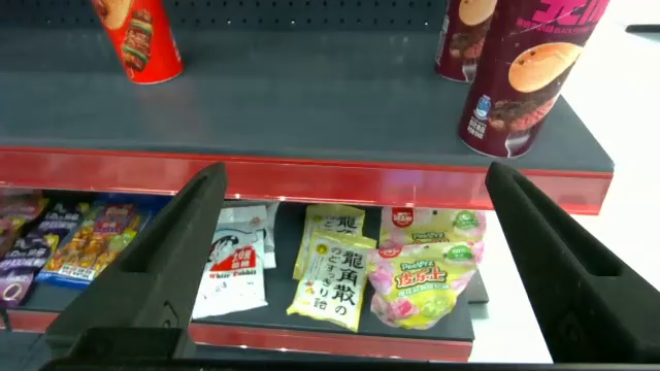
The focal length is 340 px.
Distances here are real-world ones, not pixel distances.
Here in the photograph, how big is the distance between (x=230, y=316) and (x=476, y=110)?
55.1cm

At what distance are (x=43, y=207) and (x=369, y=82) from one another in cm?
85.2

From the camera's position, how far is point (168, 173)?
0.300m

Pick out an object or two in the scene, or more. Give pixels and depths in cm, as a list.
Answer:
- maroon cans (526, 71): 23.5 cm

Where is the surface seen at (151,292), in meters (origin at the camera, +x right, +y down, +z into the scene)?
(-0.039, 0.023, 0.073)

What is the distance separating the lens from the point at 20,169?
0.310 metres

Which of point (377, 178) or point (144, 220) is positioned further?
point (144, 220)

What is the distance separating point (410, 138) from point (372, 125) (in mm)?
40

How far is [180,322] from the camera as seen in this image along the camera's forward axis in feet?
0.289

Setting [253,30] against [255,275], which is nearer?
[253,30]

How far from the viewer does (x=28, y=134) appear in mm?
329

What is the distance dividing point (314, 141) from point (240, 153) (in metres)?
0.066

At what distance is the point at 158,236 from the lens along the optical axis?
0.088 m

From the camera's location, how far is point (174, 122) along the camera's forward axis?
1.114 feet

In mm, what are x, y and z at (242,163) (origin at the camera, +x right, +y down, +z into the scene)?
(-76, -18, 293)

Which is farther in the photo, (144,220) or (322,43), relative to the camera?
(144,220)

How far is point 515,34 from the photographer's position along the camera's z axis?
225 mm

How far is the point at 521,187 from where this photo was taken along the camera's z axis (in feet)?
0.361
